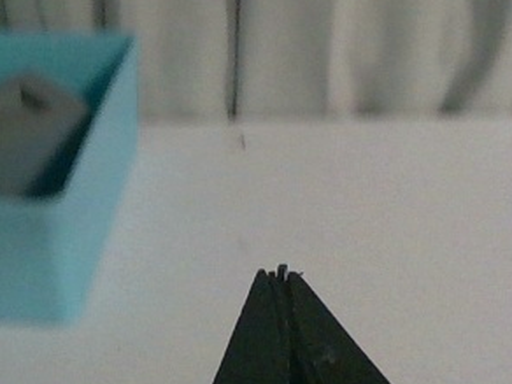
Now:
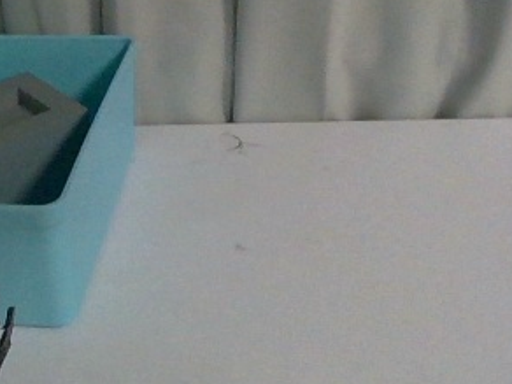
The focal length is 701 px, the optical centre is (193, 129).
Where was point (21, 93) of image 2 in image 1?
[25, 91]
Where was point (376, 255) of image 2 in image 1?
[378, 252]
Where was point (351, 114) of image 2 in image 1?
[354, 110]
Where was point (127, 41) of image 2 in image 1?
[130, 38]
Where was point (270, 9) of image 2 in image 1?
[273, 5]
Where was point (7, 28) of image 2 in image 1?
[9, 21]
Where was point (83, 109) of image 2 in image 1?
[86, 106]
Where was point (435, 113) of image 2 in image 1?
[439, 107]
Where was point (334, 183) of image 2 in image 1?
[336, 180]
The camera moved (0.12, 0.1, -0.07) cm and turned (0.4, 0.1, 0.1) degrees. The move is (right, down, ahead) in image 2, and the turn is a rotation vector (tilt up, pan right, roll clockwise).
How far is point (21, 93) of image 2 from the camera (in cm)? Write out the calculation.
Same point in image 1: (25, 91)
Lens distortion: small
Corrected for the turn = (25, 91) rotated by (-0.4, -0.1, -0.1) degrees = (24, 96)
Parallax in x = 24 - 21 = 3 px, too small to triangulate
Depth ~ 53.8 cm
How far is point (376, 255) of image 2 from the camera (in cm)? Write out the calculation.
Same point in image 1: (378, 252)
Lens distortion: small
Corrected for the turn = (378, 252) rotated by (-0.4, -0.1, -0.1) degrees = (377, 257)
Parallax in y = 257 - 255 = 2 px, too small to triangulate
Depth ~ 50.1 cm
